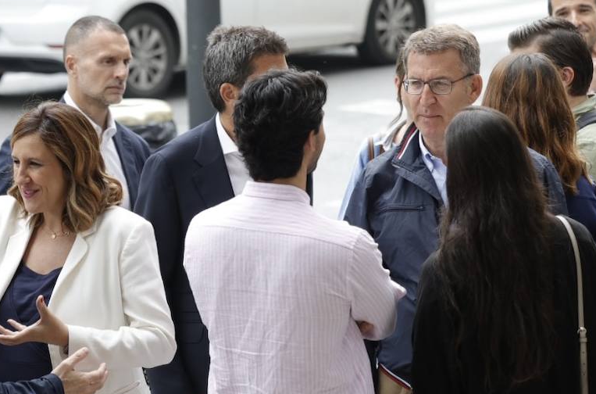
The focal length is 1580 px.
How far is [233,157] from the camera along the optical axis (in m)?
4.66

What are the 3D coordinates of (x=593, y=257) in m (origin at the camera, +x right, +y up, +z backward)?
(0.69, -0.14, -3.69)

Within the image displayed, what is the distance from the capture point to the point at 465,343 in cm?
359

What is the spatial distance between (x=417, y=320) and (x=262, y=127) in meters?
0.58

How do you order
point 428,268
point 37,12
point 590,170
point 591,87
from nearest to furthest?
1. point 428,268
2. point 590,170
3. point 591,87
4. point 37,12

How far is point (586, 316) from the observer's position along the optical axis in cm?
370

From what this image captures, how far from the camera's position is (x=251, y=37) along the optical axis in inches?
179

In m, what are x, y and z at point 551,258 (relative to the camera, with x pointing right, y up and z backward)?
(0.58, -0.14, -3.61)

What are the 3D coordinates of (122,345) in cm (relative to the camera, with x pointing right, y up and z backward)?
(-45, -38, -405)

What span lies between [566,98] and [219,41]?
1014mm

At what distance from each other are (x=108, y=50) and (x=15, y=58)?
8435 millimetres

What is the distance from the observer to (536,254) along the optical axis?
3.57 m

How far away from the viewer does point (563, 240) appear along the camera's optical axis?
364 centimetres

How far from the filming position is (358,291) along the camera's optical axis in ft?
12.1

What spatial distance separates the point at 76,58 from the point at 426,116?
1.61 metres

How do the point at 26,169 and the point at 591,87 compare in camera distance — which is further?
the point at 591,87

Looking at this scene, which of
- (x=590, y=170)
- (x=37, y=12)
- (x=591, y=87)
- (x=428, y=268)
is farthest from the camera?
(x=37, y=12)

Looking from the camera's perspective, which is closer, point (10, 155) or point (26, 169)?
point (26, 169)

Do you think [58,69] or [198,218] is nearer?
[198,218]

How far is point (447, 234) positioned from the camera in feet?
11.8

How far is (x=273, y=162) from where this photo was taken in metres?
3.73

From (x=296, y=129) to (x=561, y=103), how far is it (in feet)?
3.50

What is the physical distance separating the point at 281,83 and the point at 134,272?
75 centimetres
